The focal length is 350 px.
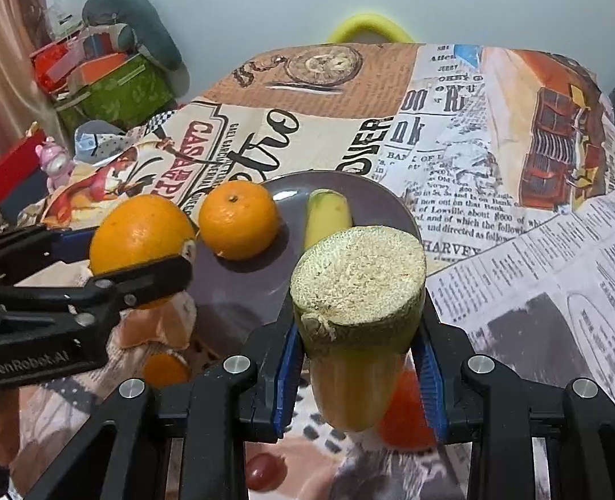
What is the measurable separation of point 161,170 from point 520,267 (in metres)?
0.43

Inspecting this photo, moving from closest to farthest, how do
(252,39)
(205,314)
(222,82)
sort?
(205,314) < (222,82) < (252,39)

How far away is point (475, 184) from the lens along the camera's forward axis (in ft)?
0.98

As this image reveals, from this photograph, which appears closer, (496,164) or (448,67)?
(496,164)

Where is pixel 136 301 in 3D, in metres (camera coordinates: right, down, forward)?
(-0.073, 0.023, 0.136)

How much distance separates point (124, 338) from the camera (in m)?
0.27

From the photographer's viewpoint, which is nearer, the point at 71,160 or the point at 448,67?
the point at 448,67

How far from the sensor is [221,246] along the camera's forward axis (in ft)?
0.89

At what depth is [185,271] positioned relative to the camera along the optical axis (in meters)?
0.16

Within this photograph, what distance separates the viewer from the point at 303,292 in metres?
0.09

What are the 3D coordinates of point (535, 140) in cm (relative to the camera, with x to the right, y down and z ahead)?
(24.4, -11.4, 31.0)

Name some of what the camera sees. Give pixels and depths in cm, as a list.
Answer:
- yellow cut stalk (359,291): 9.1 cm
- red fruit (265,471): 18.6 cm

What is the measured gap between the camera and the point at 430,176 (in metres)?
0.32

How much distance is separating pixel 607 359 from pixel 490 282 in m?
0.11

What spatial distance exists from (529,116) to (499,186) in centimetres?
12.8

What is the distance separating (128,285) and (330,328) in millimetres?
94

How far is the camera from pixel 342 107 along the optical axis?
0.47m

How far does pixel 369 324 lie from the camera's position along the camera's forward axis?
84 mm
